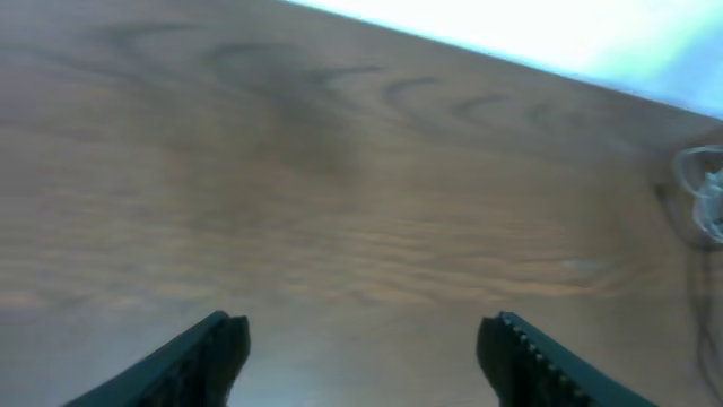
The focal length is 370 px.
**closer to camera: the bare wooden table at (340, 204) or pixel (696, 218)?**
The bare wooden table at (340, 204)

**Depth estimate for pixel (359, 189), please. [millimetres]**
Around 408 millimetres

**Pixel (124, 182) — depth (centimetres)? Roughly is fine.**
Around 32 centimetres

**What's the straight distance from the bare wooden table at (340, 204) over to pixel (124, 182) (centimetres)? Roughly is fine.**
Around 20 centimetres

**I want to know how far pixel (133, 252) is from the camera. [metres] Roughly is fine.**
Around 0.31 metres

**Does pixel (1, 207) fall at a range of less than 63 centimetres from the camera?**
Yes

